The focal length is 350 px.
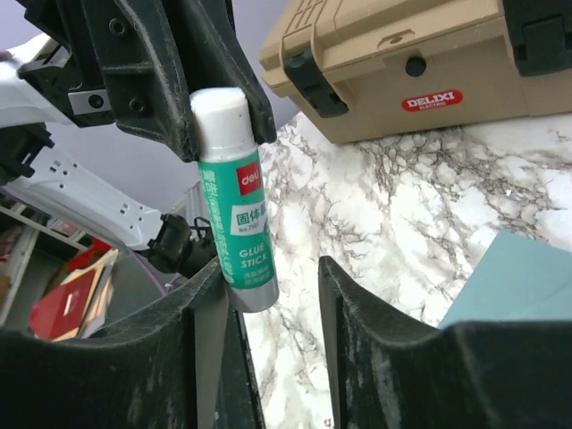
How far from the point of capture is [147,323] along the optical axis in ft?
0.256

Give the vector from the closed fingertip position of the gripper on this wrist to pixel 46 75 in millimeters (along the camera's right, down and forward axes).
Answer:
(-170, -122, 102)

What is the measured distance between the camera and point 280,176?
698 mm

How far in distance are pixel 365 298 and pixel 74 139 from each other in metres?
0.825

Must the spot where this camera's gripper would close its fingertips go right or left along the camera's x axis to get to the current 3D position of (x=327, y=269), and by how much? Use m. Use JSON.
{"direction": "right", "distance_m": 0.020}

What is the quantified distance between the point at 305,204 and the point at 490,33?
1.177 feet

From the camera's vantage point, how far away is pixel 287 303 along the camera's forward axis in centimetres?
51.9

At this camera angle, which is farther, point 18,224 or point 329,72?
point 18,224

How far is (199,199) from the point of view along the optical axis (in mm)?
840

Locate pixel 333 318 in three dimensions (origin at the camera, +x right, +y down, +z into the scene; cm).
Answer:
(1.1, 2.4, 8.4)

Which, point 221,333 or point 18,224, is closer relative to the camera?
point 221,333

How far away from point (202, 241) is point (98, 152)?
32.1 centimetres

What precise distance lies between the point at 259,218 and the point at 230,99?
36mm

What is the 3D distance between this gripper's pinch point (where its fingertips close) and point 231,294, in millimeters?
28

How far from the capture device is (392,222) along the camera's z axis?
0.481 m

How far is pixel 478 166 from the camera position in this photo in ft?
1.462

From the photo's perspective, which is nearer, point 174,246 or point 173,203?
point 174,246

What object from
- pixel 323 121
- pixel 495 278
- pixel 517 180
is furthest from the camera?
pixel 323 121

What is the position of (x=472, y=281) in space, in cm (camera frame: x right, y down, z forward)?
(20.0, 7.1, 37.8)

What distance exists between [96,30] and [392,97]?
16.37 inches

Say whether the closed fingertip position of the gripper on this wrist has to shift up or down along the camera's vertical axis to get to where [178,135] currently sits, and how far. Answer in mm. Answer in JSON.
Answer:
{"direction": "up", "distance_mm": 43}

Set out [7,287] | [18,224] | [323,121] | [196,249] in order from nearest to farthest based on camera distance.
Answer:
1. [323,121]
2. [196,249]
3. [7,287]
4. [18,224]

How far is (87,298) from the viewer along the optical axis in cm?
84.9

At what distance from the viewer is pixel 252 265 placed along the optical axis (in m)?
0.116

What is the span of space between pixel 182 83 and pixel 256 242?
5.2 cm

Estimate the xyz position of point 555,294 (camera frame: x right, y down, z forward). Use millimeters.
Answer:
(252, 73, 327)

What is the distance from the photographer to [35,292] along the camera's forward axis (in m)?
2.542
